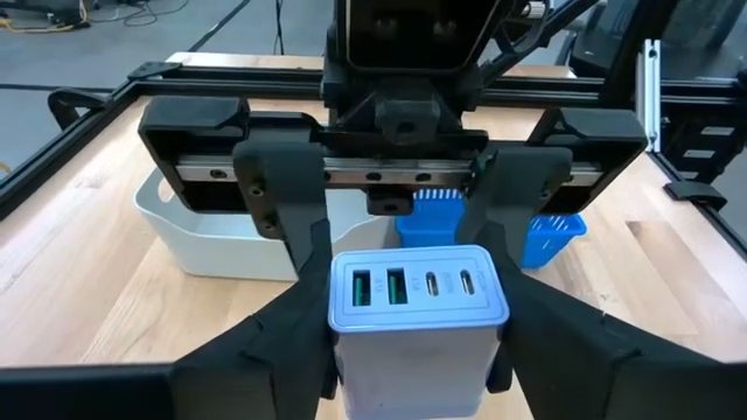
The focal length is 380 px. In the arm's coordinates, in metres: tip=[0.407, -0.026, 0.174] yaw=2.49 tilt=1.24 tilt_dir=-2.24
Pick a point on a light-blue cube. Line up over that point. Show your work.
Light-blue cube: pixel (419, 296)
Where the gripper would land: (411, 279)
Offset right in the image ~ 0.000 m
Offset up in the image ~ -0.012 m
Image right, in the arm's axes = (cos(yaw), sin(yaw)) = (cos(2.49), sin(2.49)) = (-0.795, 0.606)
Image up, in the arm's axes = (-sin(yaw), cos(yaw)) = (-0.606, -0.795)
Move = offset right * image right + offset up * image up = 0.000 * (-0.795, 0.606) + (-0.012) * (-0.606, -0.795) = (0.007, 0.010) m
New position = tip + move = (0.407, -0.026) + (0.007, 0.010) = (0.414, -0.016) m
Distance to move = sqrt(0.007**2 + 0.010**2) = 0.012 m
Lined up before moving (within 0.02 m)? 0.012 < 0.02, so yes
